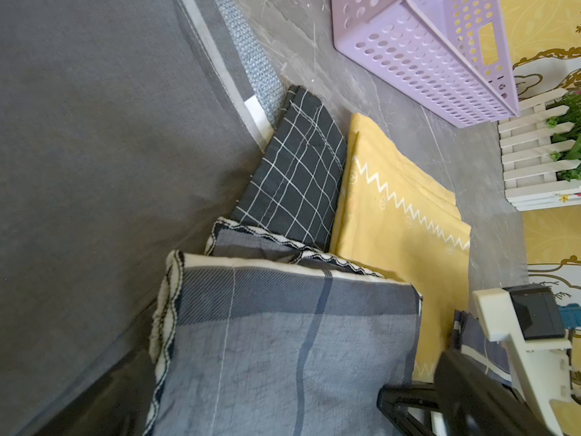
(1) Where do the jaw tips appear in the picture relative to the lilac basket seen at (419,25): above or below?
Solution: In the picture, the jaw tips are below the lilac basket seen at (419,25).
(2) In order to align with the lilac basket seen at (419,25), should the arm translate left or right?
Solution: Looks like right.
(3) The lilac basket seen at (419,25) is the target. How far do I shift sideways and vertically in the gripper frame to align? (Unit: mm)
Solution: Move 114 mm right and 95 mm up.
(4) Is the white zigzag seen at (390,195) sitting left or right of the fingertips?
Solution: Right for the white zigzag seen at (390,195).
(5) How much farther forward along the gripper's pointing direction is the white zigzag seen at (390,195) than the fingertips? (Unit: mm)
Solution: About 182 mm along the axis.
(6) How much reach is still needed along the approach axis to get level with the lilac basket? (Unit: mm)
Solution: 235 mm forward.
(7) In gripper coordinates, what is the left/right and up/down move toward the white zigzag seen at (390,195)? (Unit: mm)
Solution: Go 92 mm right and 34 mm down.
